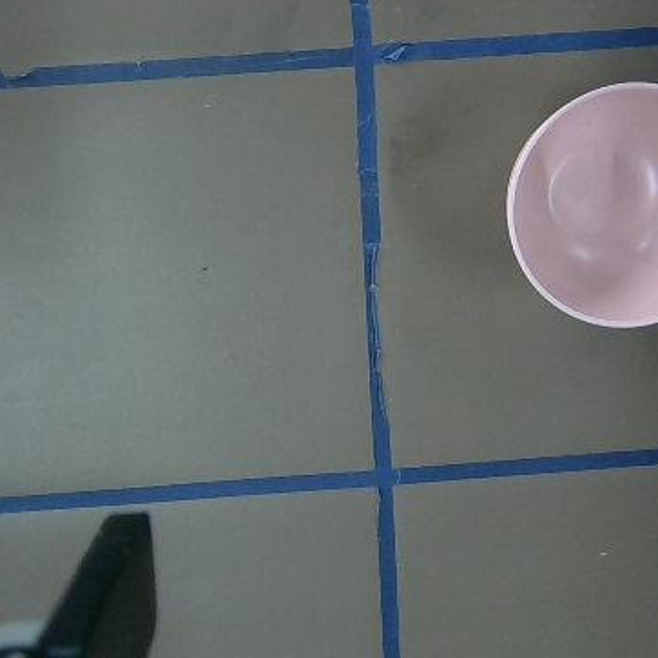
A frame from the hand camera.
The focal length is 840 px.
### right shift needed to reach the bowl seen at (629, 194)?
Yes

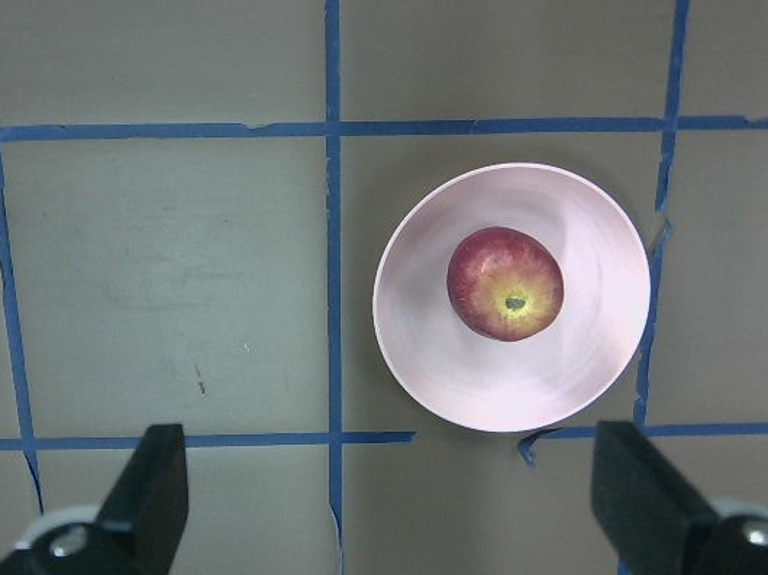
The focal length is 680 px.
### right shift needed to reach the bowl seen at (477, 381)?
Yes

